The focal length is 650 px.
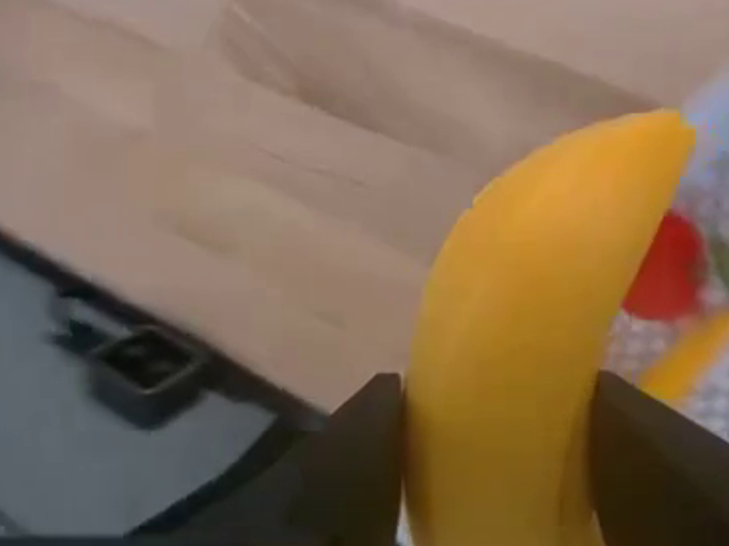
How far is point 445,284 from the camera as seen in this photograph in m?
0.096

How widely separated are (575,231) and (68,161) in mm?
357

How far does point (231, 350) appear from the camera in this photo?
363 mm

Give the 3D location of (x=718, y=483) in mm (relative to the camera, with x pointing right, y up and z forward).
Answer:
(37, -22, 63)

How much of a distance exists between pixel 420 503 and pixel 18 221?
0.396m

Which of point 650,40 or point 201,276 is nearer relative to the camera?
point 650,40

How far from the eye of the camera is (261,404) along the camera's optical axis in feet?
1.165

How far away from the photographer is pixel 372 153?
28.4 cm

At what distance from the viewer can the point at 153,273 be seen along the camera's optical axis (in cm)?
37.5

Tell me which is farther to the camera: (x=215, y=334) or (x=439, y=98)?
(x=215, y=334)

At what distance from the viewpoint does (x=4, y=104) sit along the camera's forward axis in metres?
0.392

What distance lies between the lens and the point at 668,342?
0.785 ft

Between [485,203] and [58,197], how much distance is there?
0.356 m

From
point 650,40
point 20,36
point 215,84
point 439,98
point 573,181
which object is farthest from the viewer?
point 20,36

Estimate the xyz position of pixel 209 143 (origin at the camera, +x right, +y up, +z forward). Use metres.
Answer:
(-0.075, 0.064, 0.328)

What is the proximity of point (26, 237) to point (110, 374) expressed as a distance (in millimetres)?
136

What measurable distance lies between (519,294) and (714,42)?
0.576ft

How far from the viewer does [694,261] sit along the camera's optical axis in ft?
0.738

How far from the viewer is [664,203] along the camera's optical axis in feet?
0.296

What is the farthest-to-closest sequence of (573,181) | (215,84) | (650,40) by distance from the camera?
(215,84) > (650,40) > (573,181)

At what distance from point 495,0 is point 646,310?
131mm

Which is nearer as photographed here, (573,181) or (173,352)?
(573,181)

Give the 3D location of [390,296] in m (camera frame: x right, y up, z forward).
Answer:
(0.013, -0.011, 0.301)
